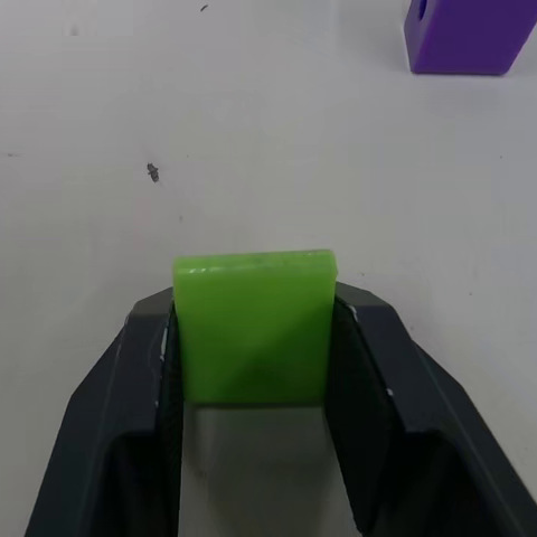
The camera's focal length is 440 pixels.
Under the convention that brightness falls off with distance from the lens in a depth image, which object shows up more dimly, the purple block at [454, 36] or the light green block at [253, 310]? the purple block
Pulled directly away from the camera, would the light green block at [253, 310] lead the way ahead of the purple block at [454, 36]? no
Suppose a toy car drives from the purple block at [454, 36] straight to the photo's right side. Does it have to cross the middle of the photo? no
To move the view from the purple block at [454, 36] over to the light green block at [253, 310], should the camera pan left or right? left
